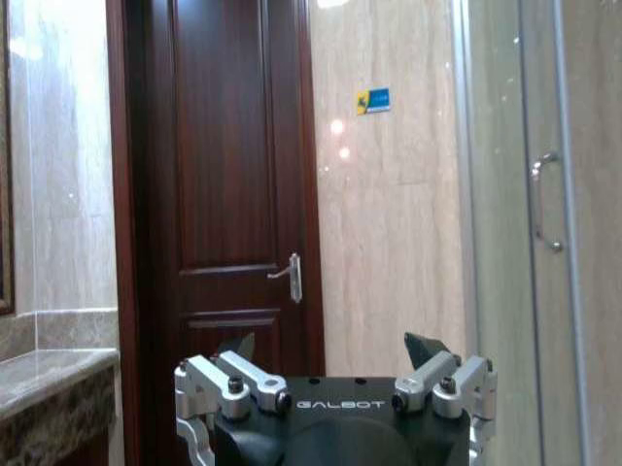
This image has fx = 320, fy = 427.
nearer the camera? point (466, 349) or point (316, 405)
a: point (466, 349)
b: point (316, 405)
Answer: b
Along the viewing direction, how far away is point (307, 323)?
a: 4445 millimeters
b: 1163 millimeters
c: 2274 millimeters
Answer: b
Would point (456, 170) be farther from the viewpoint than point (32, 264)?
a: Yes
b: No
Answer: b
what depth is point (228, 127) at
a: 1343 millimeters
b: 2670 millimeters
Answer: a
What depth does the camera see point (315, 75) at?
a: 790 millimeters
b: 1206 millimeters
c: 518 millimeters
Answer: b
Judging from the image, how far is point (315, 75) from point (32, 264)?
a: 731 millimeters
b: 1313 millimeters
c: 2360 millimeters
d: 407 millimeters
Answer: b
